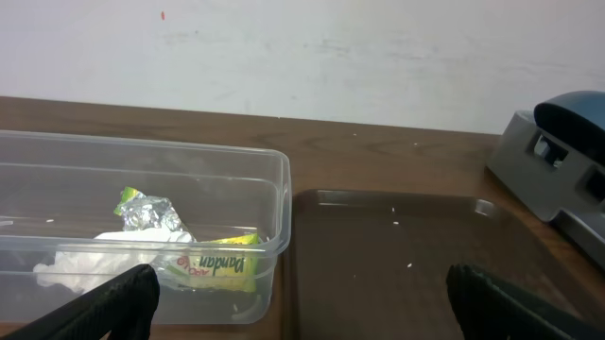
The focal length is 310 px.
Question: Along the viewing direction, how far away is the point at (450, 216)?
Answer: 39.6 centimeters.

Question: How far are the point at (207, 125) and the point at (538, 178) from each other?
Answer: 52.5 centimeters.

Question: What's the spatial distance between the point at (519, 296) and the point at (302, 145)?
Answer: 46.3 centimeters.

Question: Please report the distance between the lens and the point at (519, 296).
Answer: 7.1 centimeters.

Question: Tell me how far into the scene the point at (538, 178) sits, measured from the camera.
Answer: 42.4 centimeters.

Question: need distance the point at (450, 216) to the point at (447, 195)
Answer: 5.9 centimeters.

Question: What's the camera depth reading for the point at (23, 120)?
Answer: 49.5 centimeters.

